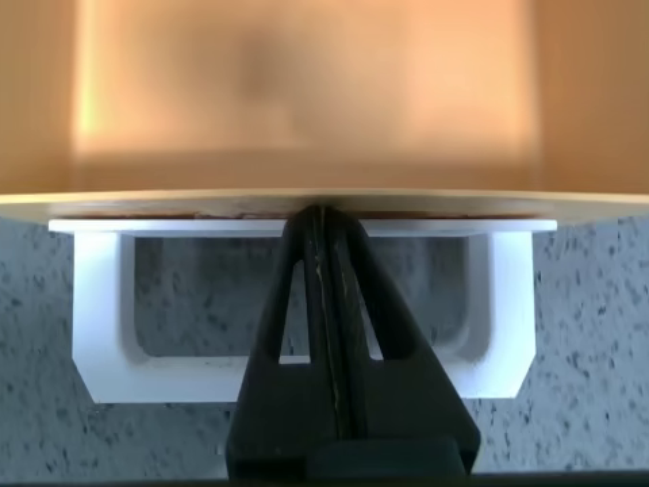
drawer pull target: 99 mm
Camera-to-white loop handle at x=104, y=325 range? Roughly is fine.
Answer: 0.14 m
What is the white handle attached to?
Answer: the front of the wooden drawer
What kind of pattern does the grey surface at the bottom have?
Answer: dark speckles
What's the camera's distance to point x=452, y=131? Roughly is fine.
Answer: 0.16 m
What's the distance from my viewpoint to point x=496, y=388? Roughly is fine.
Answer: 0.15 m
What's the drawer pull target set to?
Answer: 99 mm
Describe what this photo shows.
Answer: A black gripper is at the white handle of an open, empty wooden drawer, above a speckled grey surface.
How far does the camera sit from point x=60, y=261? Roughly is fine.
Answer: 0.17 m
